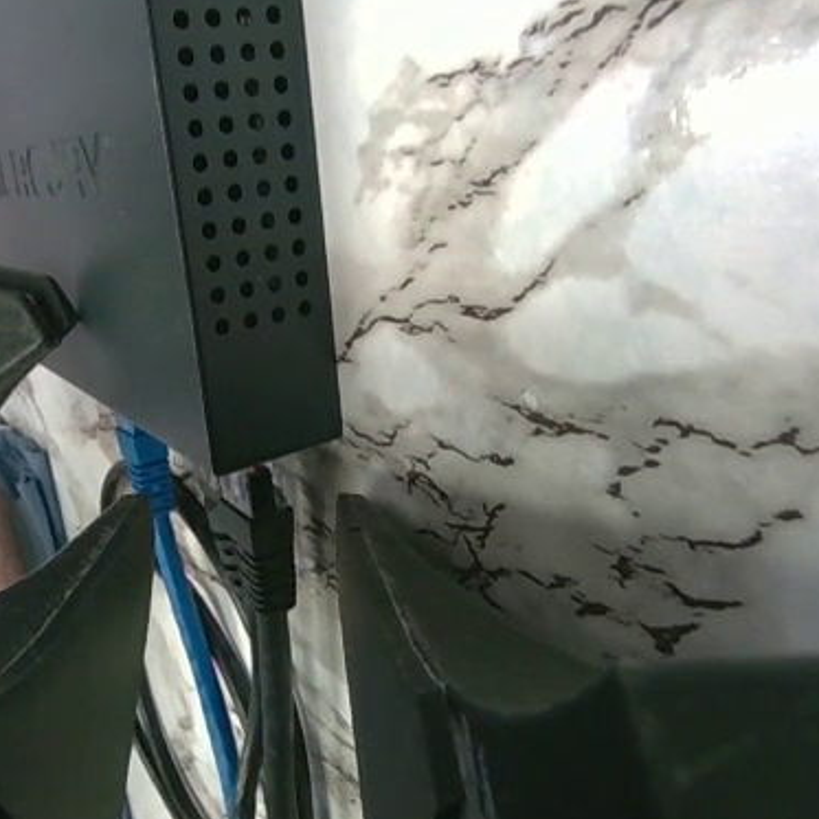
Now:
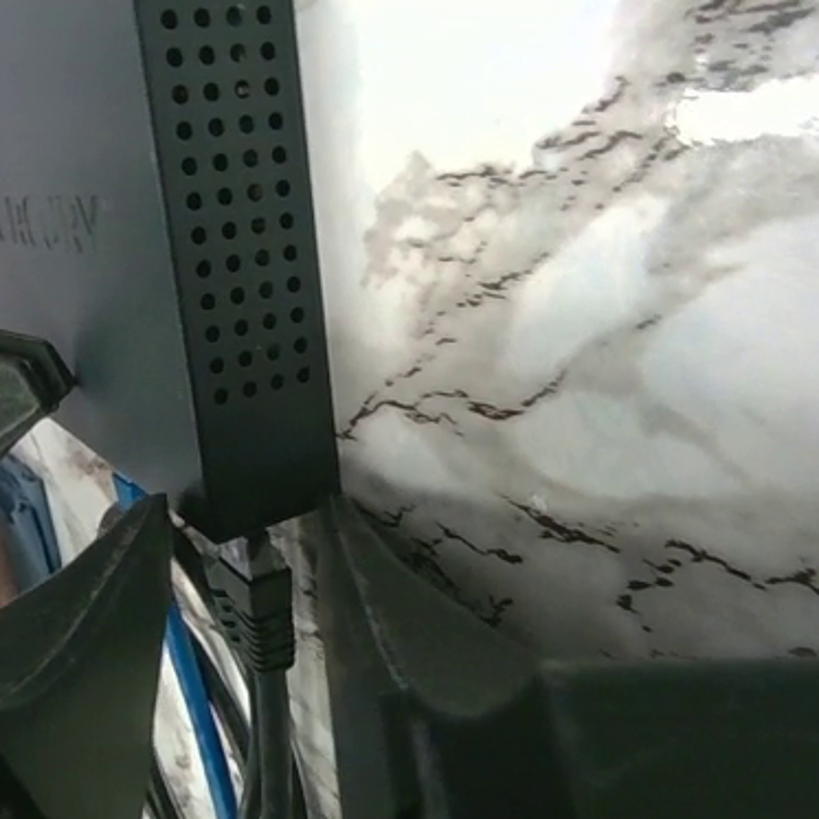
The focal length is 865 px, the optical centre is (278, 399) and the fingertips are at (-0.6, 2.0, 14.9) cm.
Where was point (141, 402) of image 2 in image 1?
[144, 339]
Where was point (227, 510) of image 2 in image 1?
[228, 444]
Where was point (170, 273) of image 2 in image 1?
[171, 203]
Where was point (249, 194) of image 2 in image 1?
[250, 122]
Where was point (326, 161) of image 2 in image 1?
[321, 78]
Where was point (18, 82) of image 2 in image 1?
[21, 25]
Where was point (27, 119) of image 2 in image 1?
[30, 63]
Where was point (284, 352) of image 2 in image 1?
[285, 284]
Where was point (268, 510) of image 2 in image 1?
[270, 444]
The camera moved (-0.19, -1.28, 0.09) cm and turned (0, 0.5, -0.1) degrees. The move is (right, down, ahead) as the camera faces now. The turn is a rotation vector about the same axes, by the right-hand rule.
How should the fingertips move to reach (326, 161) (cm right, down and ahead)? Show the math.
Match in image 1: (321, 78)
Lens distortion: small
Corrected for the turn = (321, 78) rotated by (0, -0.5, 0.1) degrees = (314, 78)
Disparity in y = 78 - 161 = -83 px
Pixels from centre = 78 - 399 = -321 px
Depth = (focal length * move down - pixels from centre * move ahead) / disparity = (865 * (-1.28) - (-321) * 0.09) / (-83) = (-1107.2 - (-28.89)) / (-83) = -1078.31 / (-83) = 13.0 cm
Right of the camera = (x - centre x) * depth / focal length = (326 - 278) * 13.0 / 865 = 0.7 cm
Down from the camera = (y - centre y) * depth / focal length = (161 - 399) * 13.0 / 865 = -3.6 cm
From the fingertips = (right, down, depth) - fingertips = (0.7, -3.6, 13.0) - (-0.6, 2.0, 14.9) = (1.3, -5.6, -1.9) cm
Would closing now pinch that exact spot? no
